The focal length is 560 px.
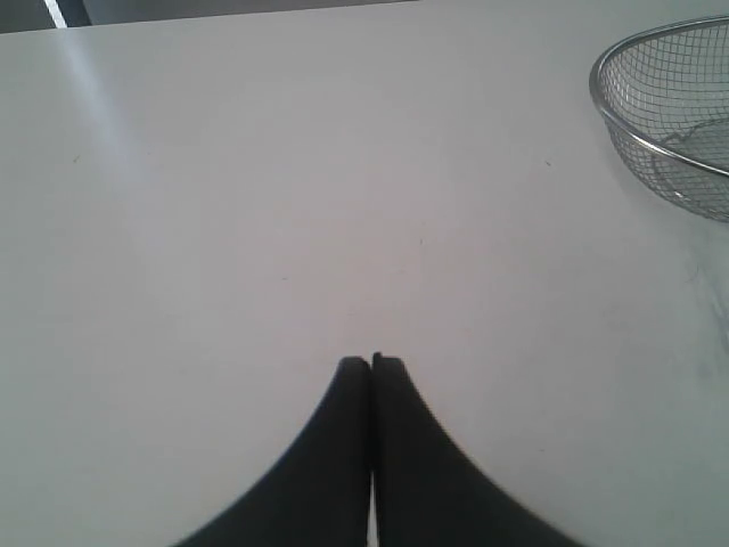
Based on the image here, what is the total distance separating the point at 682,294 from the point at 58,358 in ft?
1.07

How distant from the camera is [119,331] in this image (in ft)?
0.99

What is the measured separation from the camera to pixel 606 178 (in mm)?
379

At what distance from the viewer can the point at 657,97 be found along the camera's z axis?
437 mm

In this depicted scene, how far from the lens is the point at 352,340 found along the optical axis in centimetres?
28.8

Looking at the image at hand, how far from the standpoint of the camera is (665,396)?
9.97 inches

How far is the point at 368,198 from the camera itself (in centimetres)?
37.9

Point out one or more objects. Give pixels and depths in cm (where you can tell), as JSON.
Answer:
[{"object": "white table", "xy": [229, 228], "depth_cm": 36.4}, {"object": "wire mesh basket", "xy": [666, 108]}]

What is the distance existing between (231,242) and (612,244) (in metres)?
0.23

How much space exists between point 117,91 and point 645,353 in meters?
0.49

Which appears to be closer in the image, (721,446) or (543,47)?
(721,446)

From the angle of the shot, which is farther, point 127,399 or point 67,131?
point 67,131

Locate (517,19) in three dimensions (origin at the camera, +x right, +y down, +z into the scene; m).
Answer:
(0.163, -0.240, 0.594)

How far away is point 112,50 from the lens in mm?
607

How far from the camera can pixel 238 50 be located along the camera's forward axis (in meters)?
0.58

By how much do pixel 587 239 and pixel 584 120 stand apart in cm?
14.6

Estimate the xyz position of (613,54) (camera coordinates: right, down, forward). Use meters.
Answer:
(0.179, -0.139, 0.405)

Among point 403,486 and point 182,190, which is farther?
point 182,190
